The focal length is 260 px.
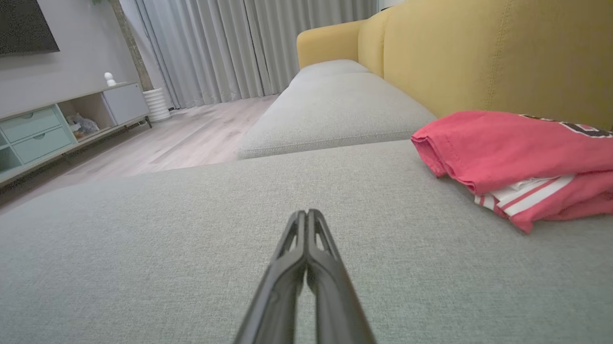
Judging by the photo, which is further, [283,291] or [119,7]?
[119,7]

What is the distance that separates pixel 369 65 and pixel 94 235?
1.90 meters

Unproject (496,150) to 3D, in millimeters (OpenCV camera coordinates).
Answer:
(200, -22, 274)

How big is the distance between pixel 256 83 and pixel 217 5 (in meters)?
0.98

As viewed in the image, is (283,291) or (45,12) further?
(45,12)

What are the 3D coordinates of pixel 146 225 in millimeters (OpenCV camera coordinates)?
(-194, 65, 306)

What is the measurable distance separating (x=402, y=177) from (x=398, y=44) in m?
1.07

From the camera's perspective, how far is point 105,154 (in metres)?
2.19

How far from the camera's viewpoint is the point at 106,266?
0.25 m

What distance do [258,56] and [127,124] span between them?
1.80 meters

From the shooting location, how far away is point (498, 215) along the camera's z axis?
23.9cm

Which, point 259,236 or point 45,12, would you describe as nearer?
point 259,236

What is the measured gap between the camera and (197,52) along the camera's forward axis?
139.52 inches

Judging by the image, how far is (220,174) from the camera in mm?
425

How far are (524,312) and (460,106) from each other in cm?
56.8

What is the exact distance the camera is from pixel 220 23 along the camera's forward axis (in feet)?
11.10

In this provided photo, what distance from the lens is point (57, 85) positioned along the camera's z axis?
222.5 cm

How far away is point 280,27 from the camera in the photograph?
3.35 meters

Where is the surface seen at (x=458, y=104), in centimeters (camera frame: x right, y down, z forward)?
(35.8, -15.8, 62.8)

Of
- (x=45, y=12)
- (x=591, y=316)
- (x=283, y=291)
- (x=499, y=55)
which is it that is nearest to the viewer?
(x=283, y=291)

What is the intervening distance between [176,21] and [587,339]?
166.80 inches

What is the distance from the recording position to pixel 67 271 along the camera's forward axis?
0.836ft

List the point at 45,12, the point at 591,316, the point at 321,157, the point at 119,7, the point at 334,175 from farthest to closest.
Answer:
the point at 119,7, the point at 45,12, the point at 321,157, the point at 334,175, the point at 591,316
